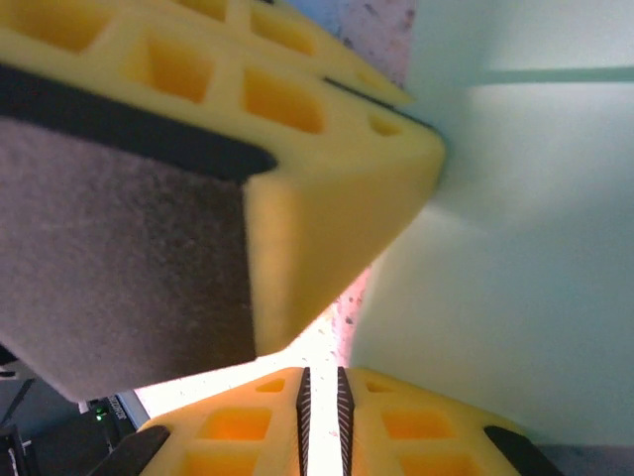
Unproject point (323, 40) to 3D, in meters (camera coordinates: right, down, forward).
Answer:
(0.001, -0.033, 0.063)

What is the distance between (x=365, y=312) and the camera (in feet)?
0.29

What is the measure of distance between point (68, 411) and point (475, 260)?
0.40 meters

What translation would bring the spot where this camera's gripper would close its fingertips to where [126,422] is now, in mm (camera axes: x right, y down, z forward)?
(-175, 128, 253)

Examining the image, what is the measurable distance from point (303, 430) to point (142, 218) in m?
0.07

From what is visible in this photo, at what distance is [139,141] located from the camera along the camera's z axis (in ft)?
0.09

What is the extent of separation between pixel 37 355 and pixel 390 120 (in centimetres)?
5.5

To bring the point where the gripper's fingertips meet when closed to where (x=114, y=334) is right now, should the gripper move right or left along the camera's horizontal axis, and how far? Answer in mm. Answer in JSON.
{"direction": "left", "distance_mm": 25}

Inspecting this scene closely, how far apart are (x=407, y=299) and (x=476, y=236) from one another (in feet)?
0.07

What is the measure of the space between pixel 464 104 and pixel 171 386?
218 millimetres

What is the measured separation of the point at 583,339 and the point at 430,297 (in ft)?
0.08

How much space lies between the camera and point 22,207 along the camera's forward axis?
0.096ft

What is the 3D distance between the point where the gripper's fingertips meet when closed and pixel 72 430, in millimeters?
347

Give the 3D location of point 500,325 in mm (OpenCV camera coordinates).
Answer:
(31, 14, 65)

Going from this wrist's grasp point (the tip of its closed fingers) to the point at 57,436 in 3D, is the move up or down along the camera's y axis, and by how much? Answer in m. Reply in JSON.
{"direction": "down", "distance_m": 0.131}

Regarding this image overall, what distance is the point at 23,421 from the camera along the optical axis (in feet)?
1.07

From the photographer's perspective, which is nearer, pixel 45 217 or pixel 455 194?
pixel 45 217

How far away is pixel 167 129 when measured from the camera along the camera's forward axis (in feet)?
0.10

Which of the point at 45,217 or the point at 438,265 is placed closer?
the point at 45,217

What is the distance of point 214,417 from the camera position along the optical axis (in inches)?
2.69

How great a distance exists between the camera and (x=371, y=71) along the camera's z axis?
65 mm

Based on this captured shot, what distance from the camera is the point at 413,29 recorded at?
0.07m

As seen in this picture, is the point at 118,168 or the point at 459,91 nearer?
the point at 118,168

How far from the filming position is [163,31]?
41mm

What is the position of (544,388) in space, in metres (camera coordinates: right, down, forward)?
(0.036, 0.023, 0.061)
